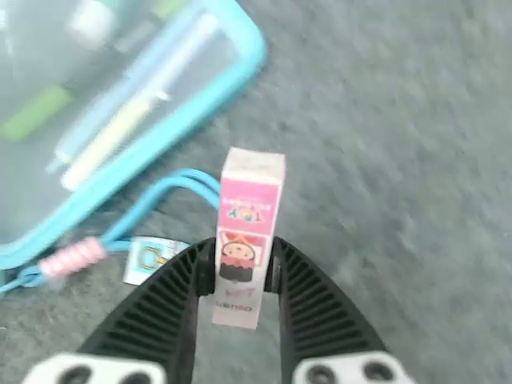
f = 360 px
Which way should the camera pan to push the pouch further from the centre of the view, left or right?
right
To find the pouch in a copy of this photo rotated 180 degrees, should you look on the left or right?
right
